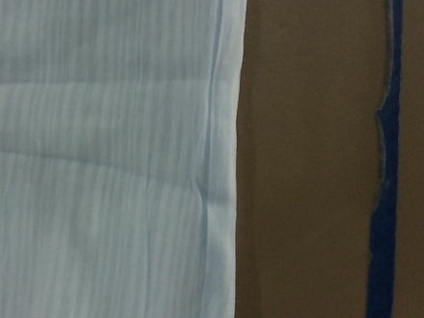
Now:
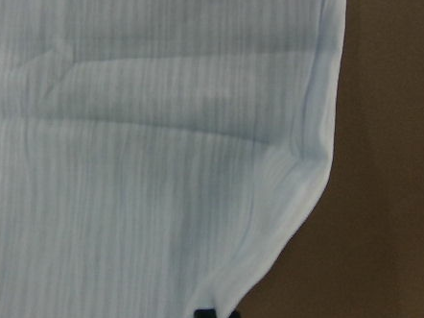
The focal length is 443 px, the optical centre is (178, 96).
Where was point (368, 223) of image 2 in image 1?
[266, 265]
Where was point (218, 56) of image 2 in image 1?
[113, 83]
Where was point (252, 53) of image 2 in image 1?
[149, 80]
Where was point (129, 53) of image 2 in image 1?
[20, 77]
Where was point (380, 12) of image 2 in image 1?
[281, 41]
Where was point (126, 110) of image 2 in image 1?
[13, 139]
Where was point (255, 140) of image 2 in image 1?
[150, 175]
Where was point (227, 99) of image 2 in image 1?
[121, 129]
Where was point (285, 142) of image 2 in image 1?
[180, 177]
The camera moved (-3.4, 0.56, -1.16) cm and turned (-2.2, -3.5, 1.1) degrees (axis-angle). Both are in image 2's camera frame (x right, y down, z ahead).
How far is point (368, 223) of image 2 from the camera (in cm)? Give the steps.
Same point in image 1: (266, 265)
Lens distortion: small
With the camera's turn undone = (266, 265) rotated by (2.2, 3.5, -1.1) degrees = (296, 246)
Shift in x = 296 - 368 = -72 px
Pixels from centre = 296 - 178 = 118 px
Depth = (focal length * move right - pixels from centre * move ahead) / shift = (443 * (-3.4) - 118 * (-1.16)) / (-72) = (-1506.2 - (-136.88)) / (-72) = -1369.32 / (-72) = 19.0 cm
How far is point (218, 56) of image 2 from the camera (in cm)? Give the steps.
Same point in image 1: (113, 83)
Lens distortion: small
With the camera's turn undone = (113, 83) rotated by (2.2, 3.5, -1.1) degrees = (140, 67)
Shift in x = 140 - 218 = -78 px
Pixels from centre = 140 - 178 = -38 px
Depth = (focal length * move right - pixels from centre * move ahead) / shift = (443 * (-3.4) - (-38) * (-1.16)) / (-78) = (-1506.2 - 44.08) / (-78) = -1550.28 / (-78) = 19.9 cm
